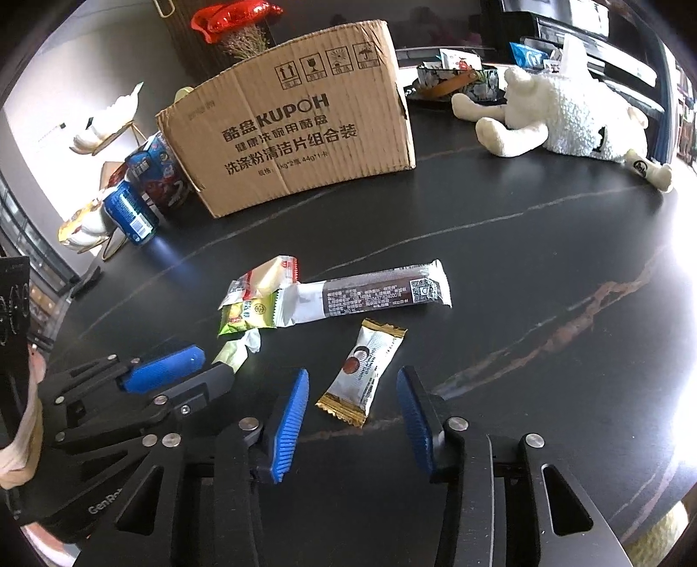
Report the depth value at pixel (408,373). [millimeters] Digits only.

104

Pixel (364,478) closer than pixel (313,298)? True or false?

true

Give a pixel on a dark table, and its distance along the optical axis in millimeters. Don't guess: give "None" if it isn't shown.

(523,244), 159 mm

